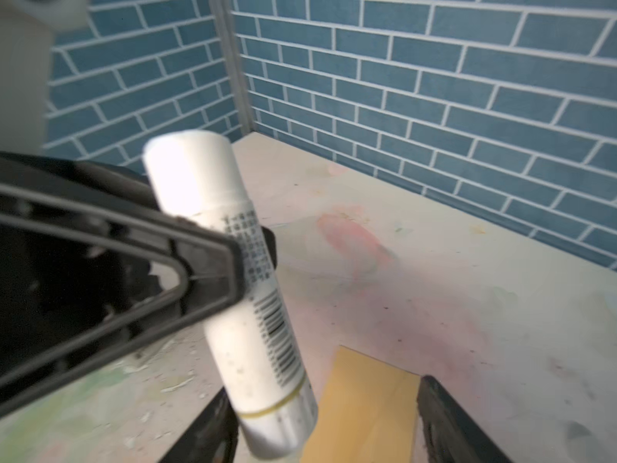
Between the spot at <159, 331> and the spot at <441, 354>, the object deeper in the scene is the spot at <441, 354>.
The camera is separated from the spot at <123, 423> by 12 inches.
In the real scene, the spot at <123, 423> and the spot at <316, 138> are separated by 25 inches, point to point.
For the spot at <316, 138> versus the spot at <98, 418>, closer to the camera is the spot at <98, 418>.
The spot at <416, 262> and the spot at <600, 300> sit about 11 inches from each other.
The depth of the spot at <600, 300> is 14 inches.
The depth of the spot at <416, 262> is 17 inches.
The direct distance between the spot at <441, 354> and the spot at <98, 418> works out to 17 inches.
